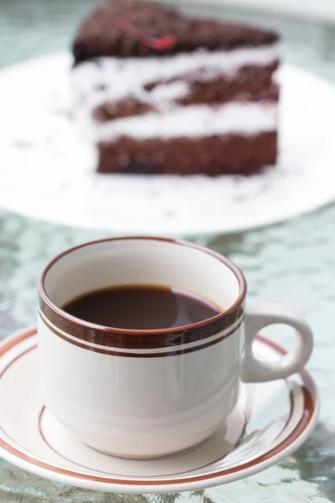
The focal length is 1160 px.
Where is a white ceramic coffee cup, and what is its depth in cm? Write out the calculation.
Position in the image: (152, 363)
Opposite edges: (41, 355), (310, 338)
Size in the image = √((310 - 41)² + (355 - 338)²) = 270 px
Real size ≈ 10.5 cm
Depth = focal length × real size / size in the image = 1160 × 10.5 / 270 = 45.1 cm
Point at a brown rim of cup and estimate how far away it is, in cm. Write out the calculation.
Position in the image: (136, 334)
Opposite edges: (42, 313), (243, 309)
Size in the image = √((243 - 42)² + (313 - 309)²) = 201 px
Real size ≈ 7.7 cm
Depth = focal length × real size / size in the image = 1160 × 7.7 / 201 = 44.4 cm
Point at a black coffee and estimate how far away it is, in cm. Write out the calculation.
Position in the image: (141, 307)
Opposite edges: (63, 307), (219, 310)
Size in the image = √((219 - 63)² + (310 - 307)²) = 156 px
Real size ≈ 6.6 cm
Depth = focal length × real size / size in the image = 1160 × 6.6 / 156 = 49.1 cm
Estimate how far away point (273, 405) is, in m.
0.491
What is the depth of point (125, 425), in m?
0.448
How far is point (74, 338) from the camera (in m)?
0.446
